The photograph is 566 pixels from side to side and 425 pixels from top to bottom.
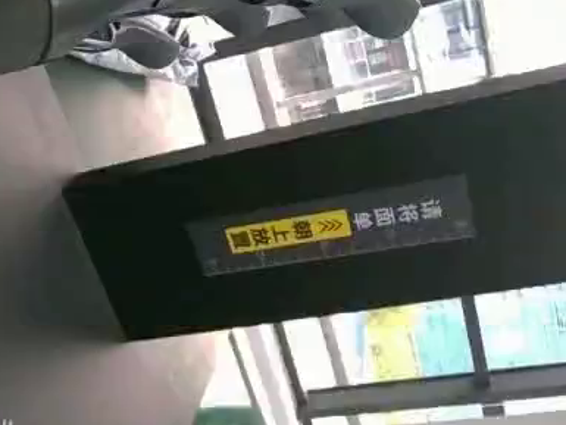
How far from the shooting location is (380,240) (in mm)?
471

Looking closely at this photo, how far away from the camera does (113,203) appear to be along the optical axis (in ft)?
1.64

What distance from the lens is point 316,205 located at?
0.47 metres

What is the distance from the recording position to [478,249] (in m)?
0.46

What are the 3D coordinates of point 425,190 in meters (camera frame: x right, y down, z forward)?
(0.099, -0.016, 0.449)

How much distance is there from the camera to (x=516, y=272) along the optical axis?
0.47 metres

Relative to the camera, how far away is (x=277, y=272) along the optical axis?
49.7 cm

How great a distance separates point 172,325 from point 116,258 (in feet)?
0.25

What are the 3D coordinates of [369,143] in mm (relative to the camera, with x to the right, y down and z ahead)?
(60, -49, 442)

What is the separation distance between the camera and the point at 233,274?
0.51m

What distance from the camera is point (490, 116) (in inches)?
16.56

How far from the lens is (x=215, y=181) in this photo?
475mm

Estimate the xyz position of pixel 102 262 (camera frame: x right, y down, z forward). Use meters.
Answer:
(-0.153, 0.042, 0.524)
